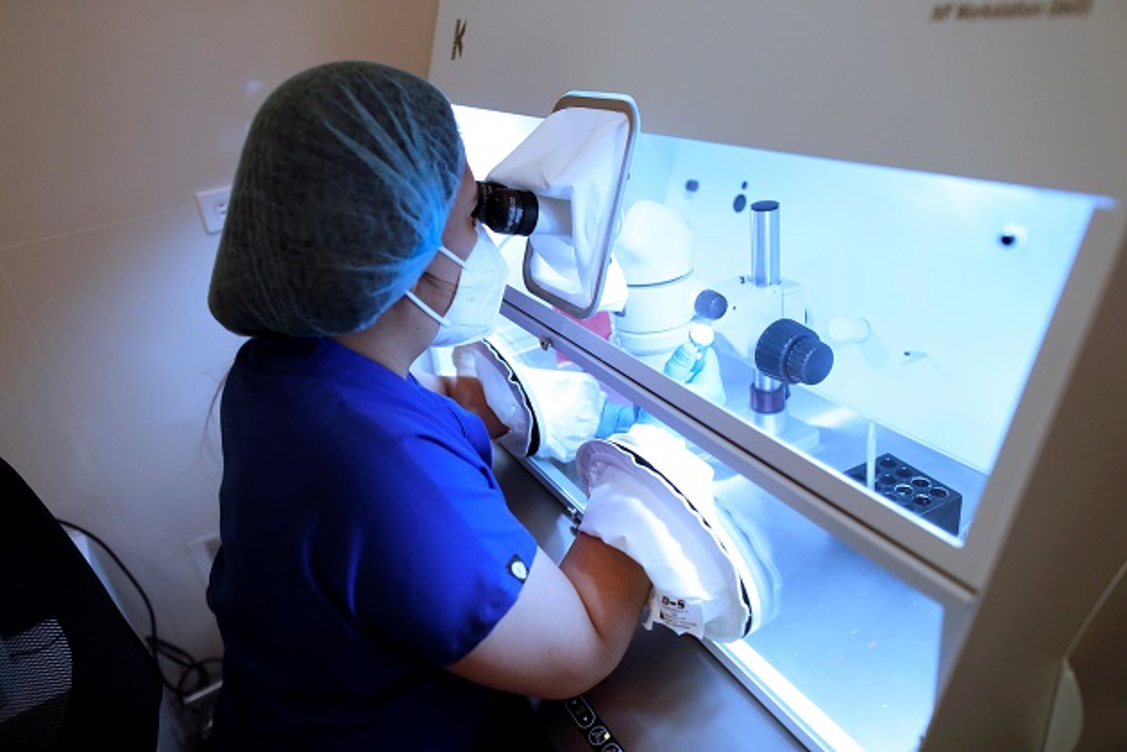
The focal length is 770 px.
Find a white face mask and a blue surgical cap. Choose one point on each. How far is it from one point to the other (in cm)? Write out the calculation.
White face mask: pixel (471, 296), depth ≈ 82.9 cm
Blue surgical cap: pixel (337, 201), depth ≈ 64.6 cm
Offset across the image ≈ 10.9 cm
Depth offset = 82.9 - 64.6 = 18.3 cm
Straight-line distance = √(offset across the image² + depth offset²) = √(10.9² + 18.3²) = 21.3 cm
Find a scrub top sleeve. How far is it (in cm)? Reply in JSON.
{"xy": [433, 546], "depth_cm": 66.5}
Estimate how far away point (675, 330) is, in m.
0.948
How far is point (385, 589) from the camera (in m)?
0.668
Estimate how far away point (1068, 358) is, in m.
0.477
